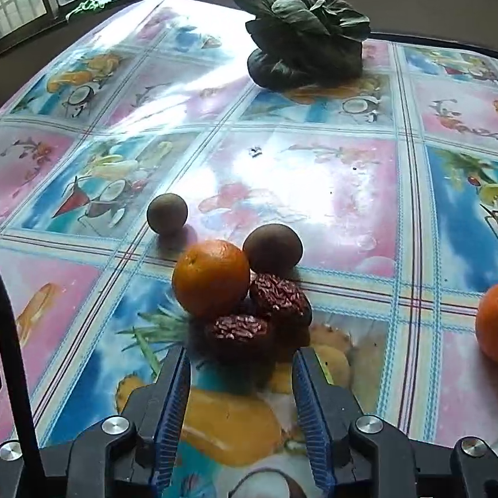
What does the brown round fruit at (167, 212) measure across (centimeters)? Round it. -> 2
